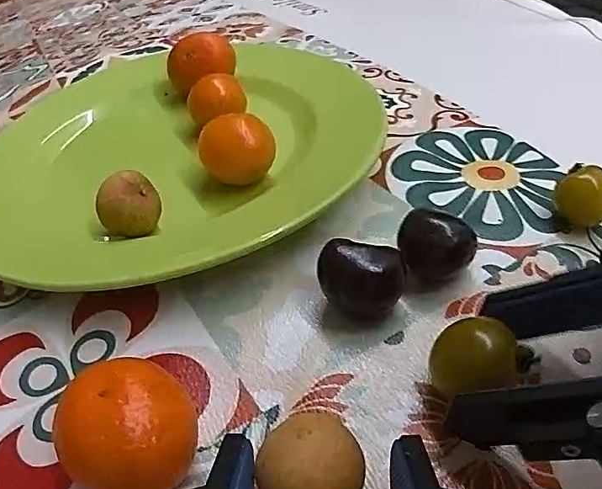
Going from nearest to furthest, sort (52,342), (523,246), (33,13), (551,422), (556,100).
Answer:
1. (551,422)
2. (52,342)
3. (523,246)
4. (556,100)
5. (33,13)

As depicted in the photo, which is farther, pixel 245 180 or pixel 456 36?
pixel 456 36

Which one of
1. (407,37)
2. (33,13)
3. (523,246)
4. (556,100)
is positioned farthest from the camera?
(33,13)

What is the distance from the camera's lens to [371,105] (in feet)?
0.811

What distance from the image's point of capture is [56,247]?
19.4 cm

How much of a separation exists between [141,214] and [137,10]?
1.419ft

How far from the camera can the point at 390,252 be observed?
0.561 feet

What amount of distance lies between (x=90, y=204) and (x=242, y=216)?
0.084m

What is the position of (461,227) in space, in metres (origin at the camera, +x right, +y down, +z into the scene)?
(0.057, -0.007, 0.178)

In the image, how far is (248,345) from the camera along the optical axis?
0.169 meters

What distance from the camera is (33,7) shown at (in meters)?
0.679

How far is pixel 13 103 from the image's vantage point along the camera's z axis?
361mm

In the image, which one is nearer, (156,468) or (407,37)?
(156,468)

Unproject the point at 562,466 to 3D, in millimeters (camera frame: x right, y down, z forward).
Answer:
(77, 63, 127)

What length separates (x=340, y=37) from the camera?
38.9 cm

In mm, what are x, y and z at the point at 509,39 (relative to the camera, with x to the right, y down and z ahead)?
(174, -182, 395)

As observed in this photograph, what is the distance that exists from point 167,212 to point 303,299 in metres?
0.076

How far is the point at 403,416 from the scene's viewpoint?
14.5 cm

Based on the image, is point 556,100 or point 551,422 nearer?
point 551,422

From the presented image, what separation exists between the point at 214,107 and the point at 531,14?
39.1 cm

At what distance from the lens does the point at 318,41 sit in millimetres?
383

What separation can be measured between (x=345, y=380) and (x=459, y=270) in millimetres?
58

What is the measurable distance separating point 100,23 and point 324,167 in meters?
0.424
